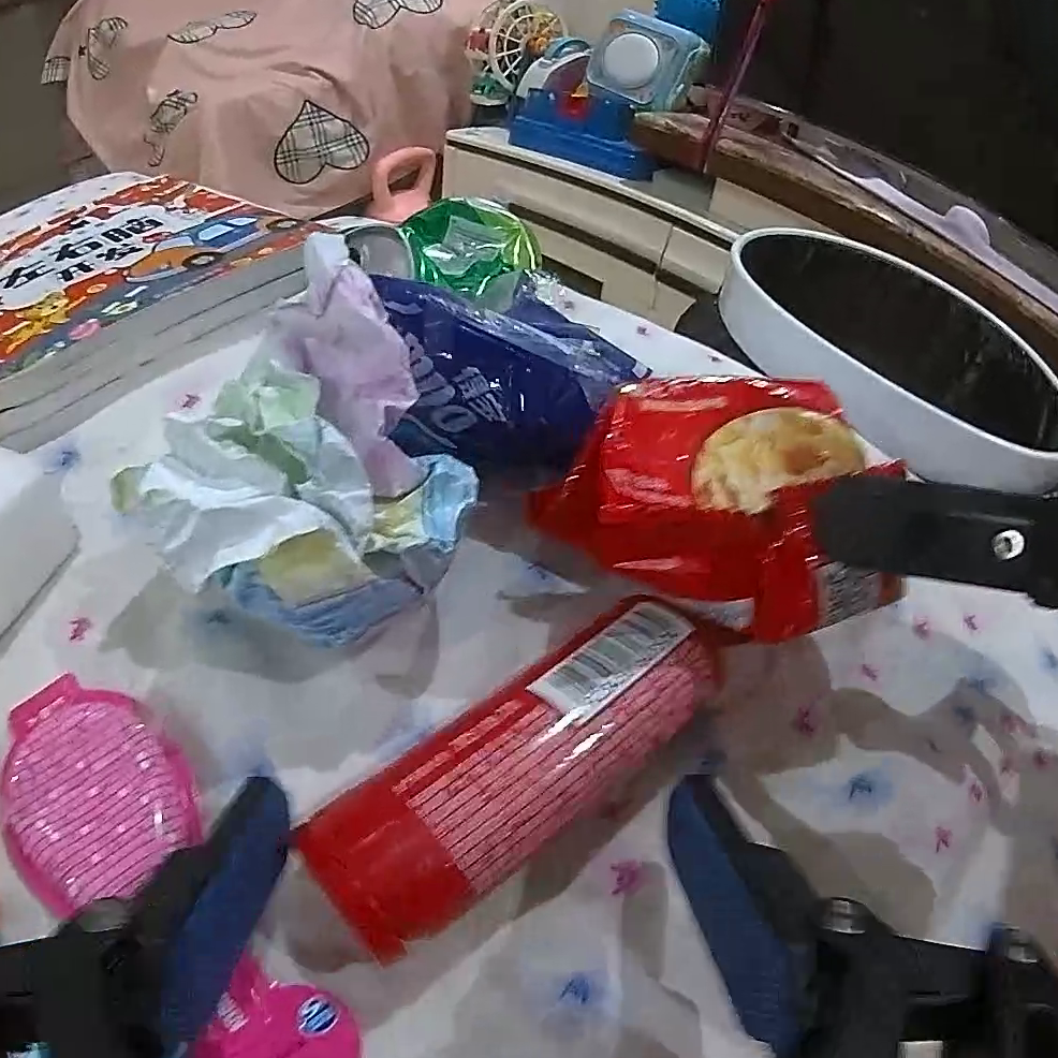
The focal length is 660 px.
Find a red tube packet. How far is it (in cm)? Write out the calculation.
Pixel: (505, 779)
Edge pixels: (478, 703), (566, 830)
Apparent size = √((566 - 478)² + (830 - 703)²) = 155 px
Physical size ≈ 2.8 cm
Distance = focal length · physical size / apparent size = 660 · 2.8 / 155 = 11.9 cm
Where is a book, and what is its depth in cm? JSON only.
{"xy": [119, 285], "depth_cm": 21.2}
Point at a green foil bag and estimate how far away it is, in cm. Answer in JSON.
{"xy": [473, 248], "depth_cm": 23.7}
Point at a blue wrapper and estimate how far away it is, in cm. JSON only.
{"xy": [495, 382], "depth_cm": 15.1}
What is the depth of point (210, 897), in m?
0.080
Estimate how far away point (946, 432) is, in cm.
19.2
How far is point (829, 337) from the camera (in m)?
0.341
